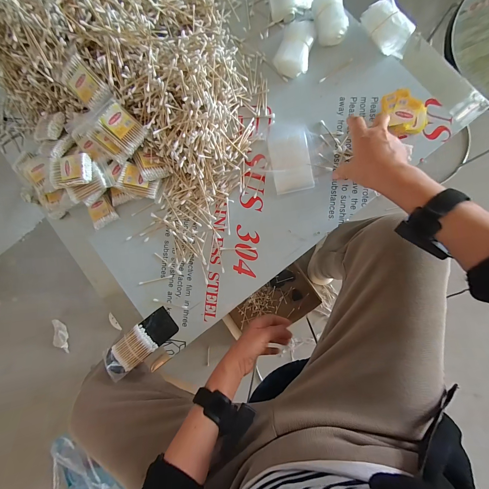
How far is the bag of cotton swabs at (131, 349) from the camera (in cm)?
48.4
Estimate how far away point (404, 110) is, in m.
0.411
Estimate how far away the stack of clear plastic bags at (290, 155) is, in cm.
45.3
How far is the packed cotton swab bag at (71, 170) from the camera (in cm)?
44.3
